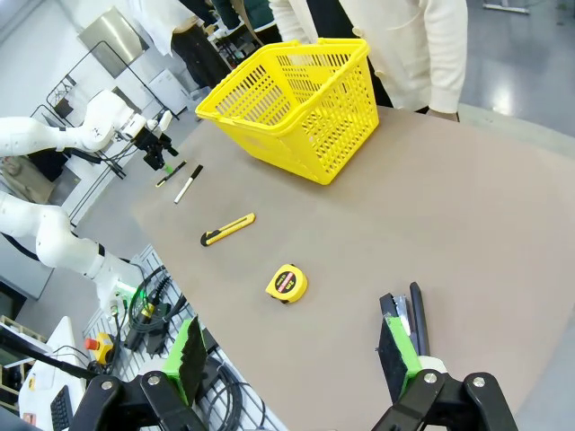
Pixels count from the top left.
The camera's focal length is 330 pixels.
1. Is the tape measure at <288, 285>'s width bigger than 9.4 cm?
no
